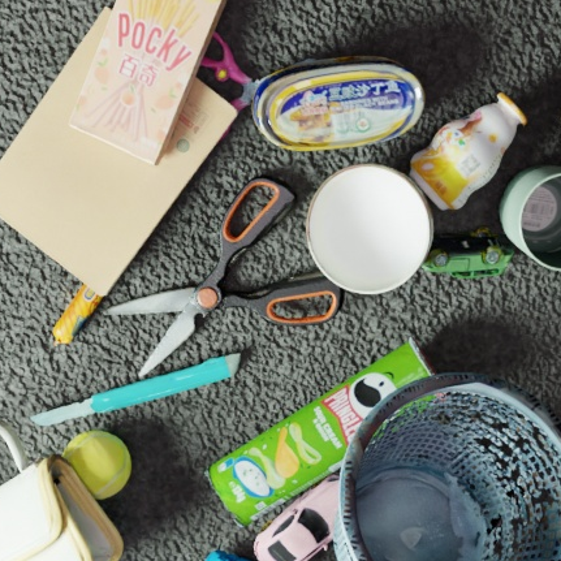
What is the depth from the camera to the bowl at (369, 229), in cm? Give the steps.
Opposite edges: (369, 164), (369, 295)
Actual size across the view ≈ 11.7 cm
Size in the image = 295 − 164 = 131 px
Focal length ≈ 1190 px
Depth = focal length × actual size ÷ size in the image = 1190 × 11.7 ÷ 131 = 106.3 cm
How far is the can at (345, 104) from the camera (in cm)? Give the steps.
Opposite edges: (249, 111), (424, 92)
Actual size across the view ≈ 15.3 cm
Size in the image = √((424 − 249)² + (111 − 92)²) = 176 px
Depth = focal length × actual size ÷ size in the image = 1190 × 15.3 ÷ 176 = 103.4 cm
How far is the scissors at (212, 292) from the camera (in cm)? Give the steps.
Opposite edges: (138, 376), (333, 283)
Actual size across the view ≈ 20.1 cm
Size in the image = √((333 − 138)² + (376 − 283)²) = 216 px
Depth = focal length × actual size ÷ size in the image = 1190 × 20.1 ÷ 216 = 110.7 cm
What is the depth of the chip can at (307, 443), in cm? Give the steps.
Opposite edges: (221, 502), (430, 369)
Actual size across the view ≈ 23.4 cm
Size in the image = √((430 − 221)² + (502 − 369)²) = 248 px
Depth = focal length × actual size ÷ size in the image = 1190 × 23.4 ÷ 248 = 112.3 cm
